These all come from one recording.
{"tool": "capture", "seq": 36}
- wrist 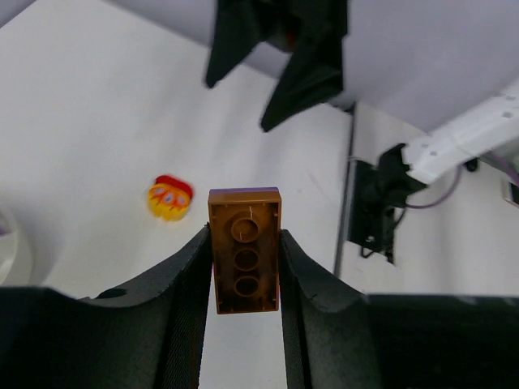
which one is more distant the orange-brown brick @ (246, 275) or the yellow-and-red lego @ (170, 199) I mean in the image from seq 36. yellow-and-red lego
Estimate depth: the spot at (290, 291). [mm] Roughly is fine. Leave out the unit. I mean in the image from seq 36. 86
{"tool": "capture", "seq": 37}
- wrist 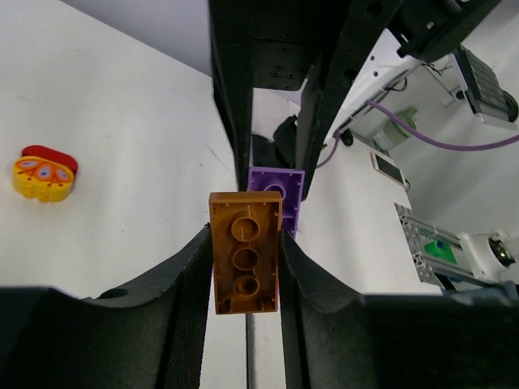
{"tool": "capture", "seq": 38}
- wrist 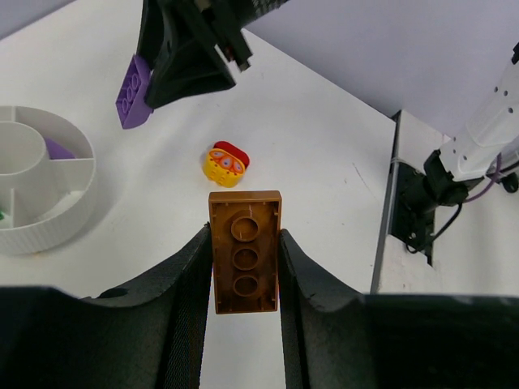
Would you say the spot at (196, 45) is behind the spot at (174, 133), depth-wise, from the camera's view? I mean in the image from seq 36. Yes
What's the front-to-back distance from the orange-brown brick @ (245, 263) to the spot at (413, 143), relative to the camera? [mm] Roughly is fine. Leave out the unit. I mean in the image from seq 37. 1013
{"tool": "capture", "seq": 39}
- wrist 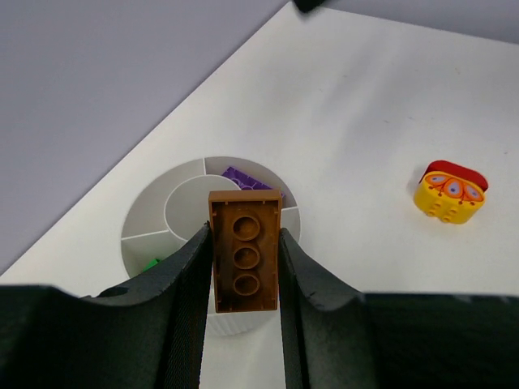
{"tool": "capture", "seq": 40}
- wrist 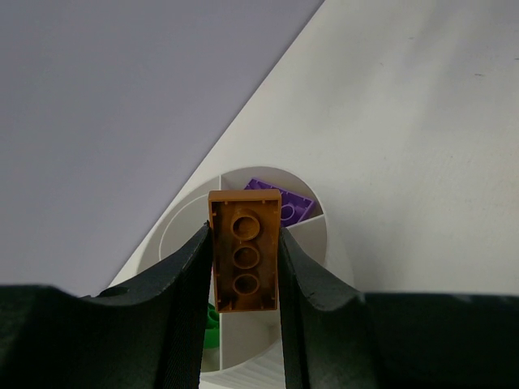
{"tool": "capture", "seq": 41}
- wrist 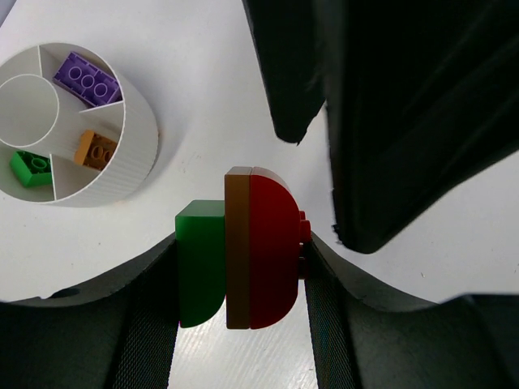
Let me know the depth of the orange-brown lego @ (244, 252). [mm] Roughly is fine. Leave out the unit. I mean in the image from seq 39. 149
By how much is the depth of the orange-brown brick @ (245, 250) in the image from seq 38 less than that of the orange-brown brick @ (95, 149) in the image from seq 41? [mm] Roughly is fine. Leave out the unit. 141
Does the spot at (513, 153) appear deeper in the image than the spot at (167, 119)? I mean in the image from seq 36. Yes
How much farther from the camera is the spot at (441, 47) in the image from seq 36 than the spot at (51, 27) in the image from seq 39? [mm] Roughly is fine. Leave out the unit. 347
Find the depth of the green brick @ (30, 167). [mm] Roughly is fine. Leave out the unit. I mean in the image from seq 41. 309
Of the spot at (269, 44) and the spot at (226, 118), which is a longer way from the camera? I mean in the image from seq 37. spot at (226, 118)
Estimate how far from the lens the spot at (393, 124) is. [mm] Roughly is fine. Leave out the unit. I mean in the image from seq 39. 448
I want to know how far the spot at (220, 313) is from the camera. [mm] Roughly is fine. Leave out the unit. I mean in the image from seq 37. 160
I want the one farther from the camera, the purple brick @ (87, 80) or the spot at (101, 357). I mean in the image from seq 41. purple brick @ (87, 80)
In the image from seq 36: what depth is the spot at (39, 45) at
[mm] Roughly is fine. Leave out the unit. 569
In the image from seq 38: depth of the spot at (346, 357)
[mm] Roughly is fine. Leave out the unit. 46
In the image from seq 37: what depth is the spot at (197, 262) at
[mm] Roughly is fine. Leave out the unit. 109
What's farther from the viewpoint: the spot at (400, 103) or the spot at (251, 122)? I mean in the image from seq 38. spot at (400, 103)
